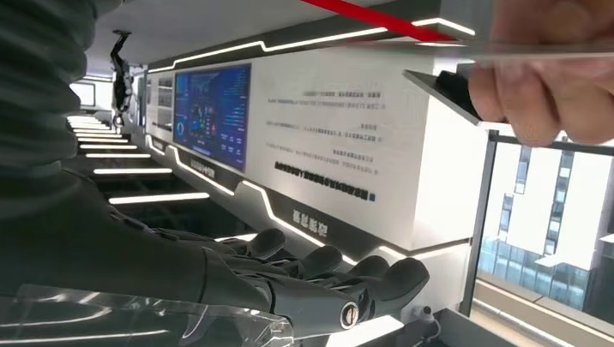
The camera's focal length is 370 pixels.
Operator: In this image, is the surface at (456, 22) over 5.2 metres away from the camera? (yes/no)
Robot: no
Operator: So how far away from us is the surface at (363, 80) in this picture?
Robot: 3.54 metres
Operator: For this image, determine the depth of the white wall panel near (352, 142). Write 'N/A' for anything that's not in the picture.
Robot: 3.63 metres
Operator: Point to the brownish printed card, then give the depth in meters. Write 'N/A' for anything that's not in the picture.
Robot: N/A
